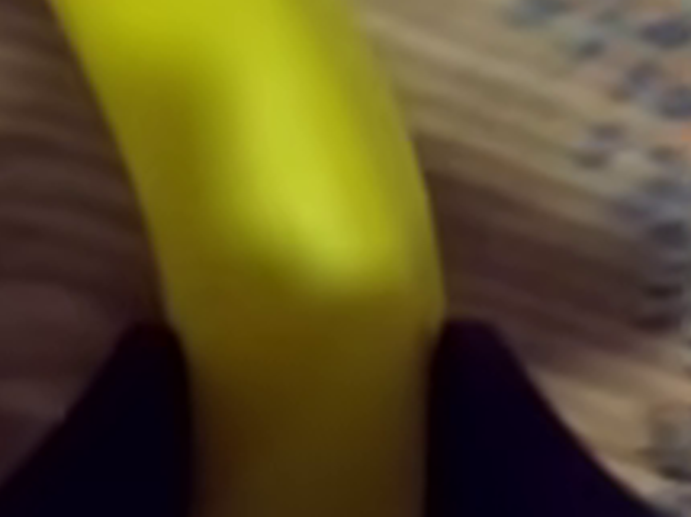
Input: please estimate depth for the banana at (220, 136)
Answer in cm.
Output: Around 12.9 cm.
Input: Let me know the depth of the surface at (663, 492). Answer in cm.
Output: Around 19.6 cm.
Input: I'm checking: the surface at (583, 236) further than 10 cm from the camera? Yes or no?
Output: Yes.
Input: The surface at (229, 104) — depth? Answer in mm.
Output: Around 129 mm.
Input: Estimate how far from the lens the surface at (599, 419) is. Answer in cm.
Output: Around 19.3 cm.
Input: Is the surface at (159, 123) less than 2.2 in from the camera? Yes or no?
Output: No.
